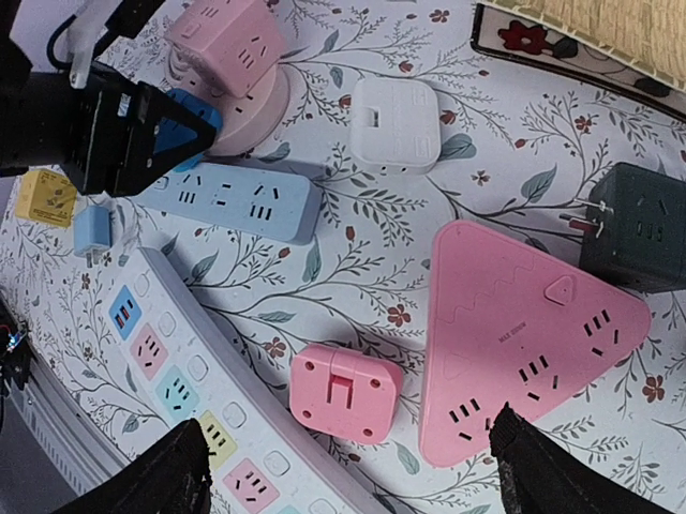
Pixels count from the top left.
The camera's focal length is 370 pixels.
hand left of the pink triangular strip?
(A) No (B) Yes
B
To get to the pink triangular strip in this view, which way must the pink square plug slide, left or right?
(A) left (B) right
B
